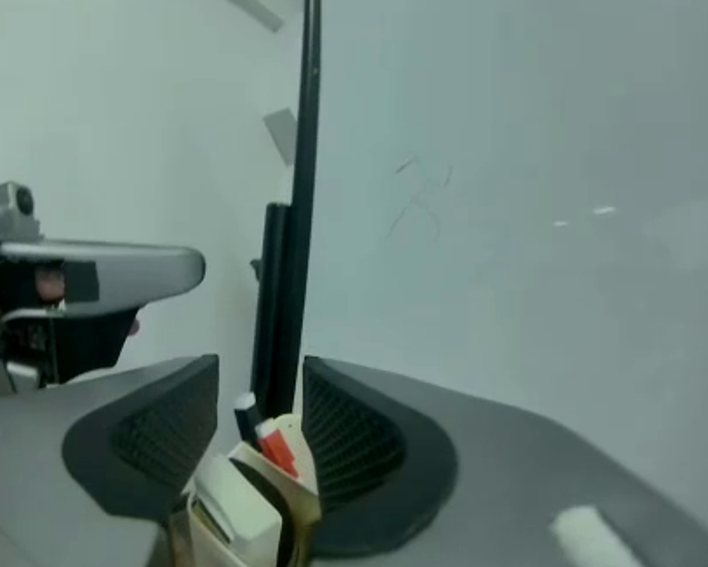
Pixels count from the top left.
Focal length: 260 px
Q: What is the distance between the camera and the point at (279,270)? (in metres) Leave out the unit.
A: 0.194
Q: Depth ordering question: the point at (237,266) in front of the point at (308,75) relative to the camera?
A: No
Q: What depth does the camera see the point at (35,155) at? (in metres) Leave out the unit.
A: 0.266
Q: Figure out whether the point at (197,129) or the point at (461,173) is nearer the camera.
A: point at (461,173)
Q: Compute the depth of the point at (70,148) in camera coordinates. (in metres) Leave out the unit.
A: 0.336
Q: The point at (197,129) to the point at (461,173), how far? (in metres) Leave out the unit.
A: 0.845
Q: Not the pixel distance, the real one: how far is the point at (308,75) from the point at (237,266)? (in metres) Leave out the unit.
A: 0.796
